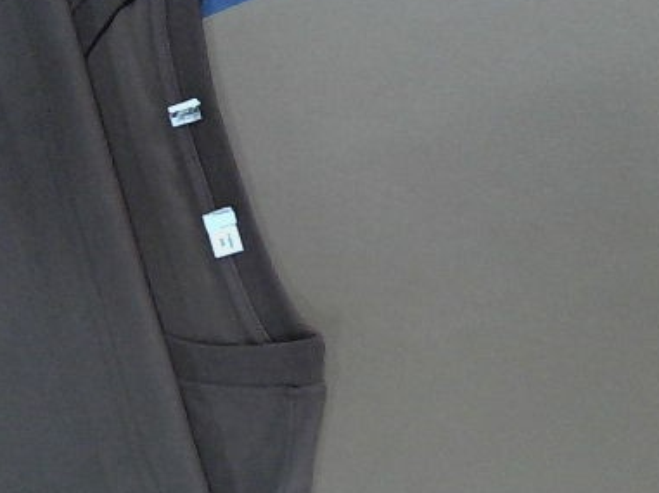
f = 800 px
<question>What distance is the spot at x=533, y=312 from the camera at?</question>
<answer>I'd estimate 31.2 cm.</answer>
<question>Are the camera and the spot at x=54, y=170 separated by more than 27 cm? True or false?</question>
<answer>True.</answer>
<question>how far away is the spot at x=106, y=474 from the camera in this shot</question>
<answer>It's roughly 34.0 cm from the lens.</answer>
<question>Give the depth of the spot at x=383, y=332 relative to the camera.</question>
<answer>32.3 cm, roughly.</answer>
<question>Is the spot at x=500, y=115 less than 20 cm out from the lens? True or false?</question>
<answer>False.</answer>
